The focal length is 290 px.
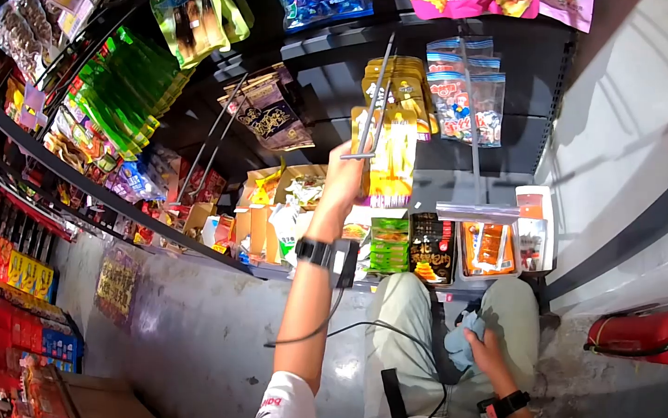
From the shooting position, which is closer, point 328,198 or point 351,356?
point 328,198

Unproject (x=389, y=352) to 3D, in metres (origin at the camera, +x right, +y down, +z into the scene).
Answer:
(0.111, 0.308, 0.550)

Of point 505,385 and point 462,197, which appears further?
point 462,197

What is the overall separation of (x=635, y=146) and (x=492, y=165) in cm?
58.1

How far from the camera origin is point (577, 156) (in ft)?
1.560

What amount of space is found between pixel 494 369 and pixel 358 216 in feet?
1.691

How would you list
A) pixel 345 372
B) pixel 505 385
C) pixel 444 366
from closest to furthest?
pixel 505 385
pixel 444 366
pixel 345 372

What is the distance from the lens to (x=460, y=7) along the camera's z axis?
0.212m

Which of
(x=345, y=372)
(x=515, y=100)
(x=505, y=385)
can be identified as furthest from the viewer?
(x=345, y=372)

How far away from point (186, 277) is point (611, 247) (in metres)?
1.640

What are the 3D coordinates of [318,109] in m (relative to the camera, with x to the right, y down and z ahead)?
(-0.047, -0.270, 0.748)

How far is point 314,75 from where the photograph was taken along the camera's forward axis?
2.158ft

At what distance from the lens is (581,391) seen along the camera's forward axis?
0.518 metres

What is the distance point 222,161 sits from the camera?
1.173 meters

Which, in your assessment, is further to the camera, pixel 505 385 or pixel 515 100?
pixel 515 100

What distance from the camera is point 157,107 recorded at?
572 millimetres

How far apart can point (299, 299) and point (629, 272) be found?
0.514 meters

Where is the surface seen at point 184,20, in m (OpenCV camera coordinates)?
(-0.300, -0.357, 0.401)

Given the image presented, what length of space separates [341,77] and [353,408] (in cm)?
105.0

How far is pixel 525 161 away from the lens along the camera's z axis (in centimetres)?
73.7

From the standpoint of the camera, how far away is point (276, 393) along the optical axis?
0.310 metres

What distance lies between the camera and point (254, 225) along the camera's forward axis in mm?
977

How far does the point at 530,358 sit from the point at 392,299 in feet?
1.143
